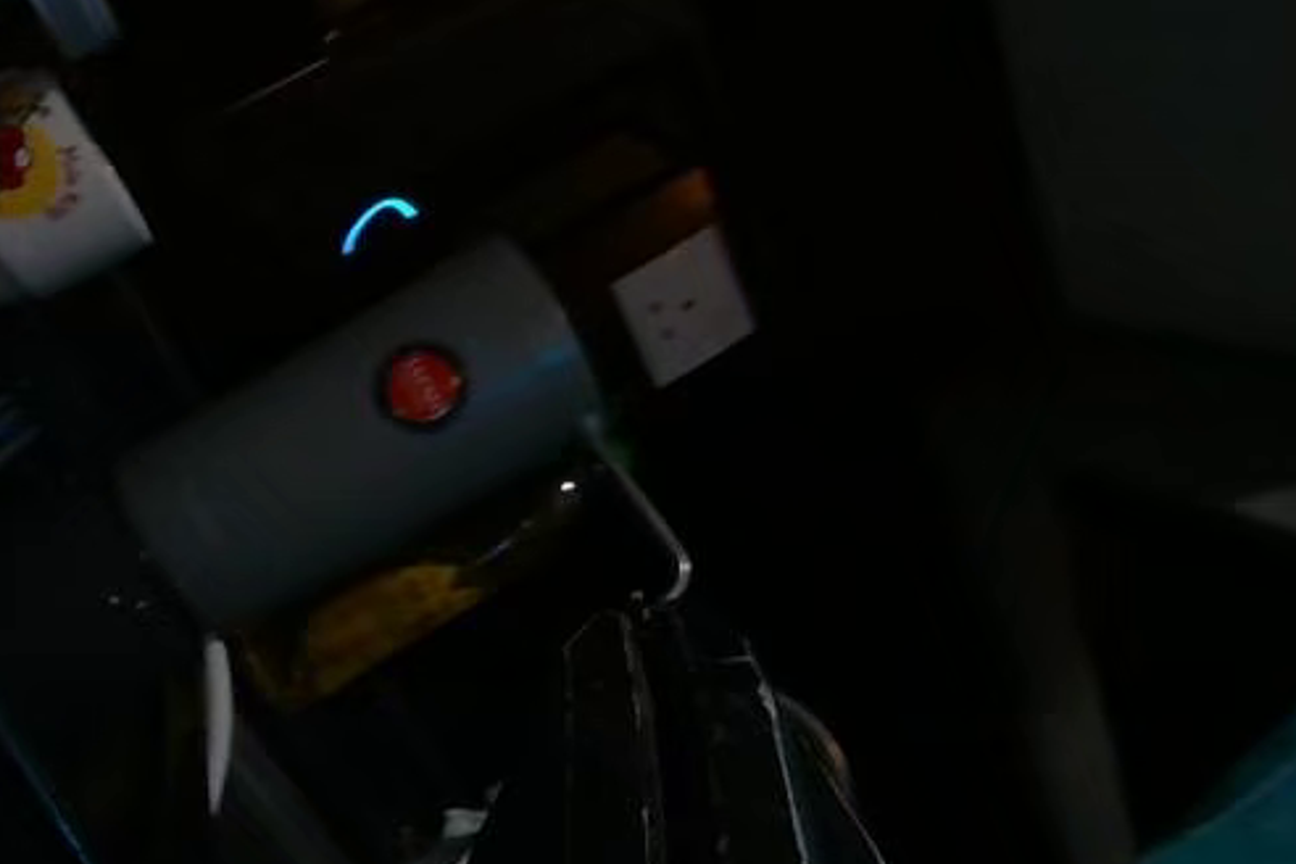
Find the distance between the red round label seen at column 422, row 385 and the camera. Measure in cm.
57.5
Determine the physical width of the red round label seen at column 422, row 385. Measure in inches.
1.7
